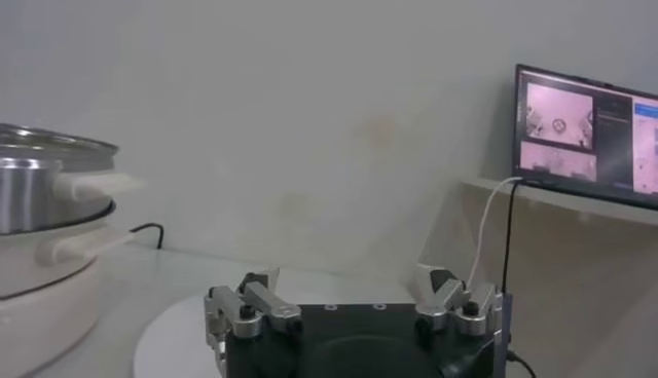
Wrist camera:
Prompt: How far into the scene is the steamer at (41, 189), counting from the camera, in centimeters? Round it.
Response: 29 centimeters.

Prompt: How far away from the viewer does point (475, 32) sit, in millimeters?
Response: Looks like 728 millimeters.

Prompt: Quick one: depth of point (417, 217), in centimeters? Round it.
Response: It's 76 centimeters away.

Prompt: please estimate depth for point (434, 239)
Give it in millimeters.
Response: About 768 millimeters from the camera.

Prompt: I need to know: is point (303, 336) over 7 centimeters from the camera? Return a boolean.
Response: True

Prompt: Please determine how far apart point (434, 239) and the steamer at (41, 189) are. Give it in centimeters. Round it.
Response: About 68 centimeters, straight-line.

